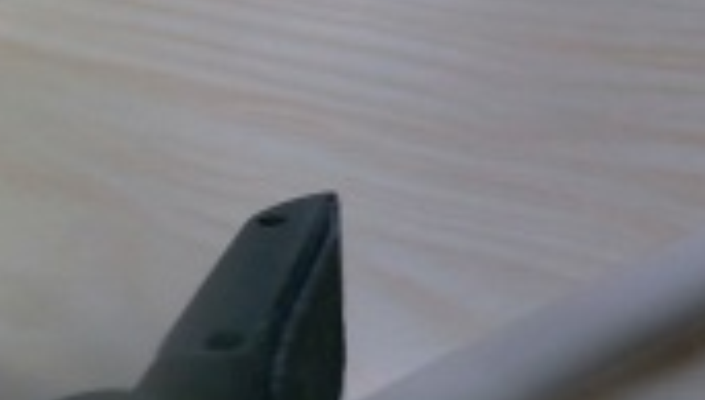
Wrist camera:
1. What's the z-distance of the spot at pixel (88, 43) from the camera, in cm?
Approx. 21 centimeters.
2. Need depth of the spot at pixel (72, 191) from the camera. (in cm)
Approx. 19 centimeters.
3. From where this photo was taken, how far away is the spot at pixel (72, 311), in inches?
Approx. 7 inches.
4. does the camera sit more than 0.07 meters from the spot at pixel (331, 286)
Yep.
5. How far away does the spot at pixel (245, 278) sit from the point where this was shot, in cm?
Approx. 8 centimeters.
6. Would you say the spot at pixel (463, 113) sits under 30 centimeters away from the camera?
Yep.
